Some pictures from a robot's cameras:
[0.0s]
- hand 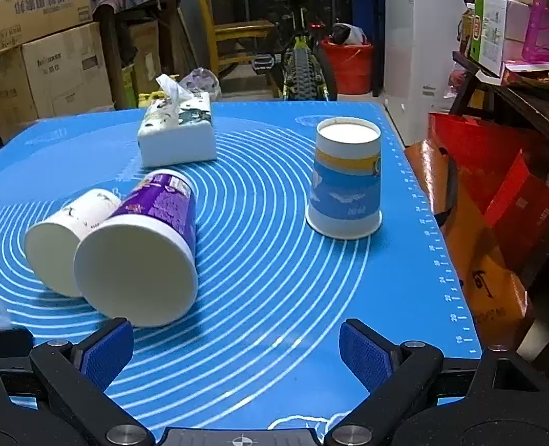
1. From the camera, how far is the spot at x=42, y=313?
253 mm.
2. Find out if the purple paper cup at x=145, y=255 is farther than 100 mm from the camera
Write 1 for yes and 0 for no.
1
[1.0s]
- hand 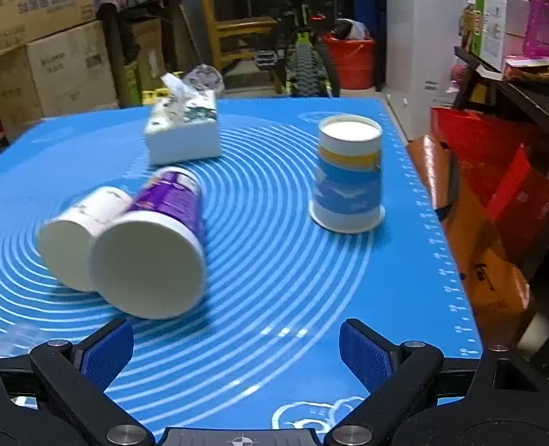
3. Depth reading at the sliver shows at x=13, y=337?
239 mm.
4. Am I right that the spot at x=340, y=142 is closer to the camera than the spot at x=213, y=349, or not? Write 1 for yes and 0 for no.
0
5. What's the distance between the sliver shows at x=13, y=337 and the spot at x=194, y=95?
376 mm.
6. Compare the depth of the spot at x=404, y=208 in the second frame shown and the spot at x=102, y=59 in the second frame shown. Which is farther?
The spot at x=102, y=59 in the second frame shown.
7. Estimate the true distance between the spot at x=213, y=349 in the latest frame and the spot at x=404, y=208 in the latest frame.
225 mm.
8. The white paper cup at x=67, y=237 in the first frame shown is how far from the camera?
240 mm.
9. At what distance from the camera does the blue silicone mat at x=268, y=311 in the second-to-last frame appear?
256 mm.
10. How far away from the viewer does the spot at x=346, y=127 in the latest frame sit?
304 mm.
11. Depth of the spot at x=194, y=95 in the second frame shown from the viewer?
490 mm.
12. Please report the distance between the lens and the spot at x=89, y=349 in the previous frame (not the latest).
94 mm.
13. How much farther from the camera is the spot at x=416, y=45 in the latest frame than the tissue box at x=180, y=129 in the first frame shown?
873 mm.
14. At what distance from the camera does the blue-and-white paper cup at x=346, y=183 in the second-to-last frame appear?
294 mm.
